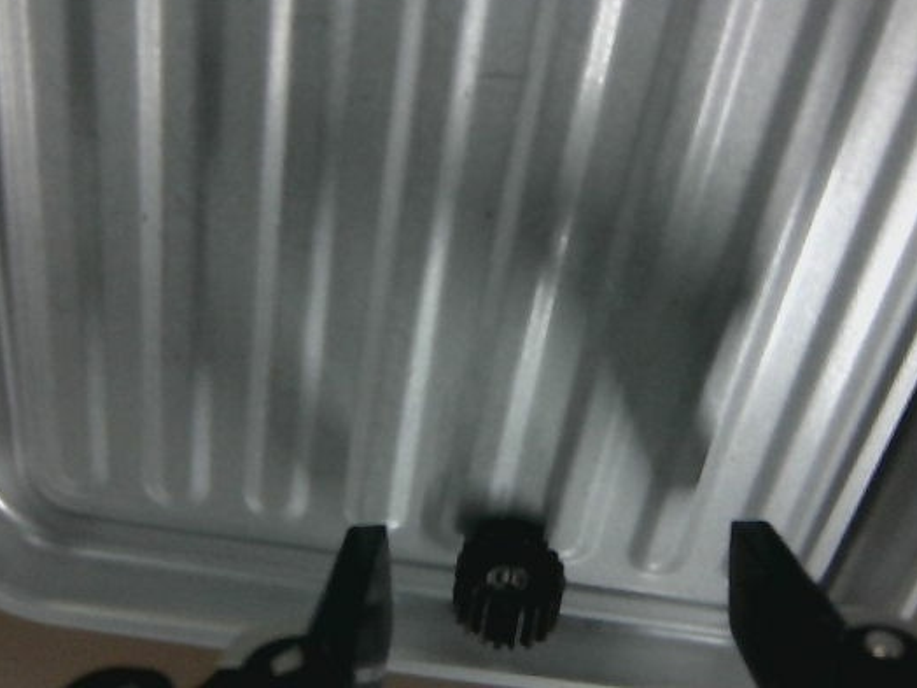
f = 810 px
Q: in the tool frame, how should the end effector translate to align with the small black toothed bearing gear at x=506, y=569?
-> Left 1.0cm / down 0.2cm.
distance from fingertips to the ribbed metal tray at x=413, y=189?
1: 11.1cm 2: 7.8cm
-> 2
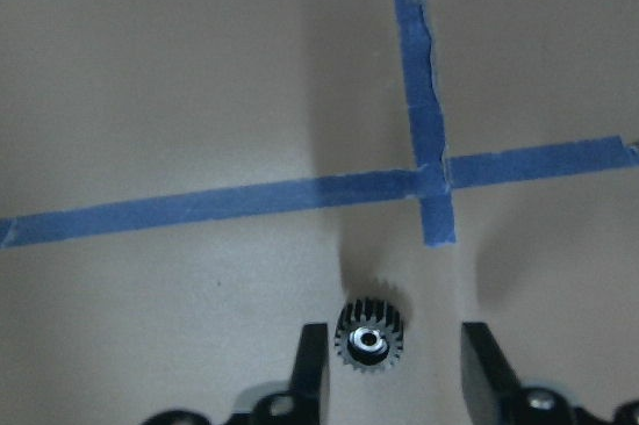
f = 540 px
Q: in the tool frame, how should the end effector translate to align with the small black toothed bearing gear at x=368, y=337?
-> Left 0.7cm / up 0.1cm.
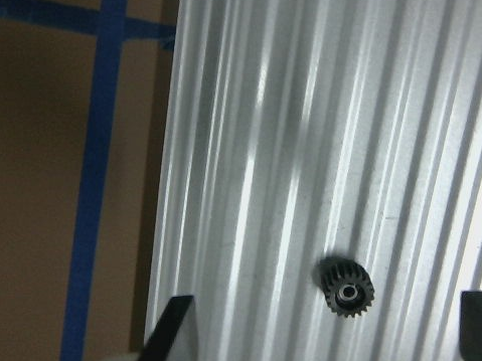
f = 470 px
Q: in the tool frame, how should the end effector translate to align with the ribbed metal tray at x=390, y=89?
1: right 3.0cm / up 7.3cm 2: right 3.0cm / down 7.3cm 3: left 3.0cm / down 7.3cm 4: left 3.0cm / up 7.3cm
-> 1
